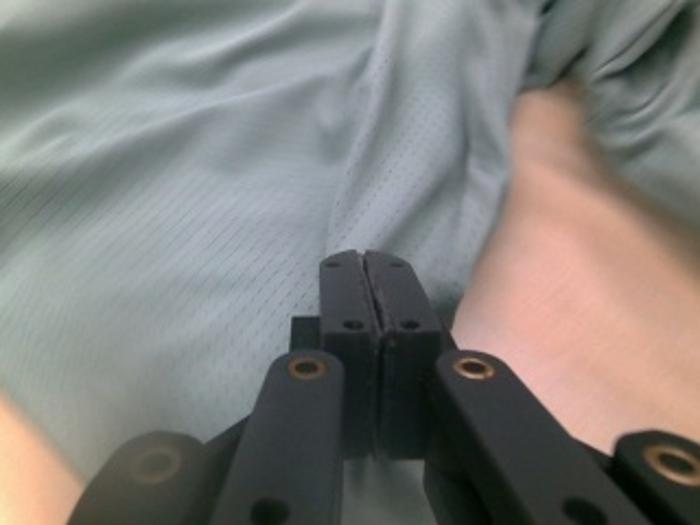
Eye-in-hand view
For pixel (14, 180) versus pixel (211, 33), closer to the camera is pixel (14, 180).
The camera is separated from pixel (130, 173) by 14.0 centimeters.
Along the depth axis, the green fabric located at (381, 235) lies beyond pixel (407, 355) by 4.5 centimeters.
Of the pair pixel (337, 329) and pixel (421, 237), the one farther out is pixel (421, 237).
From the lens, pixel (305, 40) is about 17.7 centimeters away.
